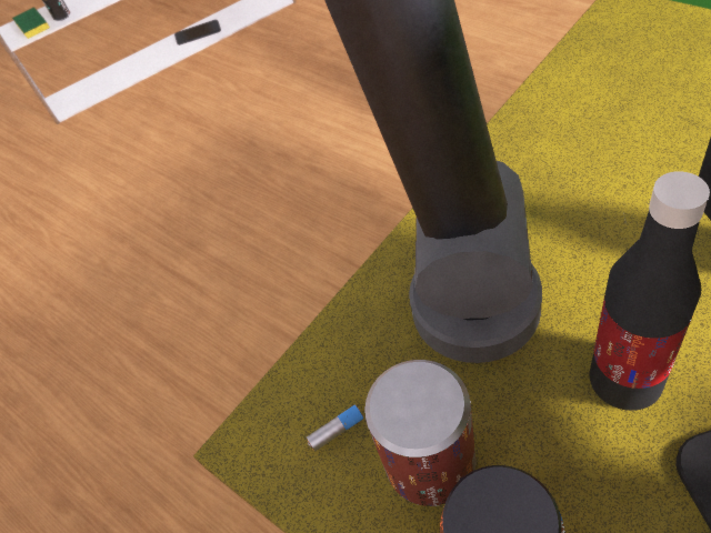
Measured from the camera, the bottle @ [650, 298] is 17.2 inches away.
Seen from the camera, the battery @ [334, 428] lies at a depth of 22.6 inches.
The camera is separated from the can @ [422, 430] by 18.0 inches.
The vector from the battery @ [334, 428] to the bottle @ [650, 298] has a length of 10.9 inches.
The real-world distance between the spot at pixel [531, 281] and the can @ [422, 430] is approximately 5.7 inches.
The depth at the spot at pixel [693, 39] is 32.0 inches.
Going straight from the spot at pixel [348, 402] to the spot at pixel [549, 287] covers 8.6 inches.
The segment joining the spot at pixel [428, 473] and the spot at pixel [693, 39] has a length of 25.5 inches.
